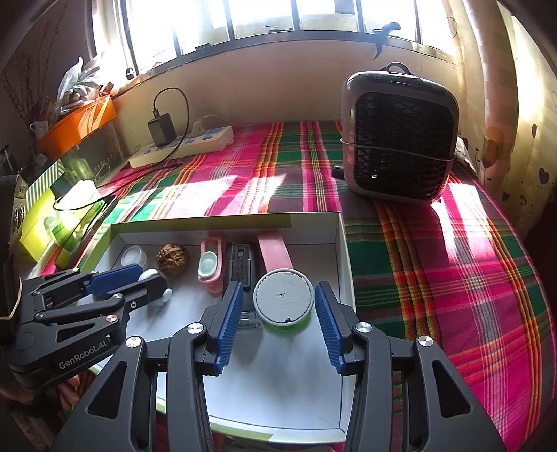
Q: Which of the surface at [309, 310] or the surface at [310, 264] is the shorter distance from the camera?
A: The surface at [309, 310].
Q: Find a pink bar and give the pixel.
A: [273, 254]
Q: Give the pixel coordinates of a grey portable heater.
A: [399, 139]
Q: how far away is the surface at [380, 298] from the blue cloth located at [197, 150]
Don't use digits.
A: Not visible.
